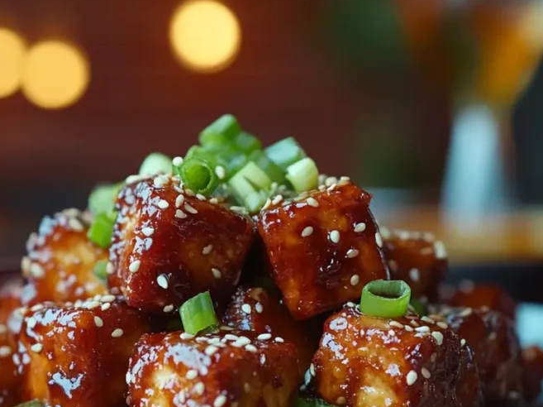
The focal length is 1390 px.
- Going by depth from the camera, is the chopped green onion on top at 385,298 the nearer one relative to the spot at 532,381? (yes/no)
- Yes
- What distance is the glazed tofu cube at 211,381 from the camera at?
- Approximately 23 cm
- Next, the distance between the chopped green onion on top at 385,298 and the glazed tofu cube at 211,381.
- Approximately 4 cm
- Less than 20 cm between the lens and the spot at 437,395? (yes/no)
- No
